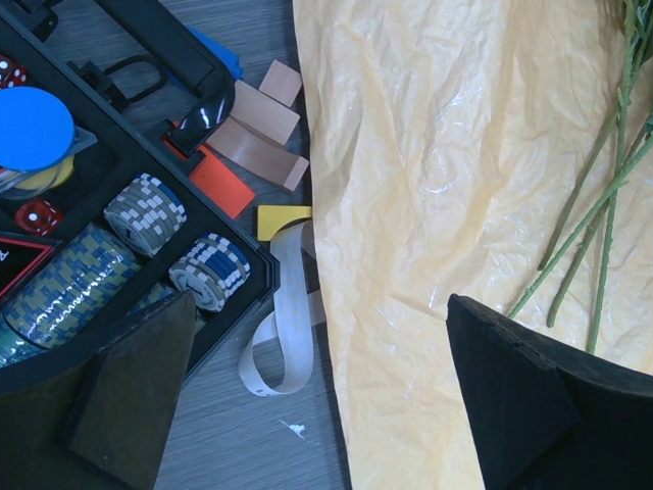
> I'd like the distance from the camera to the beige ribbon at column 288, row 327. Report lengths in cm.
Depth: 31.9 cm.
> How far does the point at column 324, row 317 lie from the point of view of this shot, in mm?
Maybe 334 mm.
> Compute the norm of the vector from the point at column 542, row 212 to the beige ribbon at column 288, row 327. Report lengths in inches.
About 9.1 in.
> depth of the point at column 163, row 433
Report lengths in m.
Close to 0.121 m.
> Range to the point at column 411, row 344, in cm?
The point at column 411, row 344 sits about 34.2 cm away.
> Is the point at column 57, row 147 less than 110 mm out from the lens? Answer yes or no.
no
